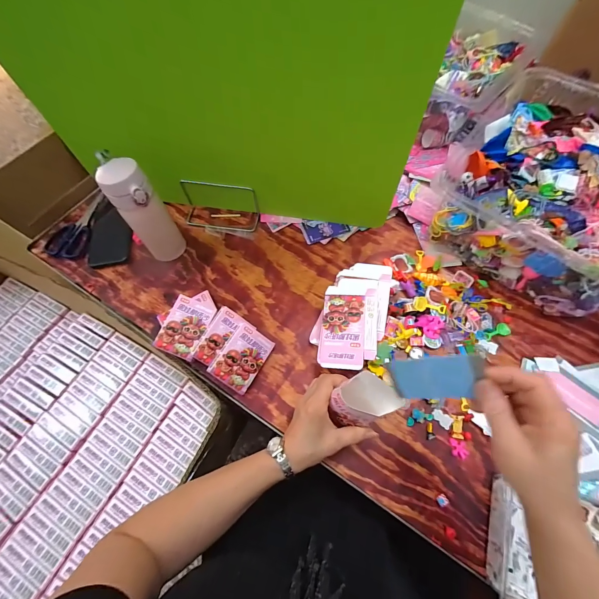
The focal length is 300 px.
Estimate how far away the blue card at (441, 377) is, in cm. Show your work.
Edges: (386, 368), (485, 366)
Real span ~ 9.7 cm
Span in the image = sqrt((485 - 386)**2 + (368 - 366)**2) = 99 px
Depth = focal length * real span / span in the image = 300 * 9.7 / 99 = 29.4 cm
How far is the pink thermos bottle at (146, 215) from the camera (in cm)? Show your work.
Edges: (107, 160), (174, 259)
Real span ~ 20.2 cm
Span in the image = sqrt((174 - 107)**2 + (259 - 160)**2) = 120 px
Depth = focal length * real span / span in the image = 300 * 20.2 / 120 = 50.5 cm
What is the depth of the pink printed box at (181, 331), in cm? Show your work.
Edges: (210, 299), (178, 357)
Real span ~ 10.9 cm
Span in the image = sqrt((210 - 178)**2 + (357 - 299)**2) = 66 px
Depth = focal length * real span / span in the image = 300 * 10.9 / 66 = 49.5 cm
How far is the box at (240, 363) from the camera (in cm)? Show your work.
Edges: (261, 334), (223, 383)
Real span ~ 9.8 cm
Span in the image = sqrt((261 - 223)**2 + (383 - 334)**2) = 62 px
Depth = focal length * real span / span in the image = 300 * 9.8 / 62 = 47.4 cm
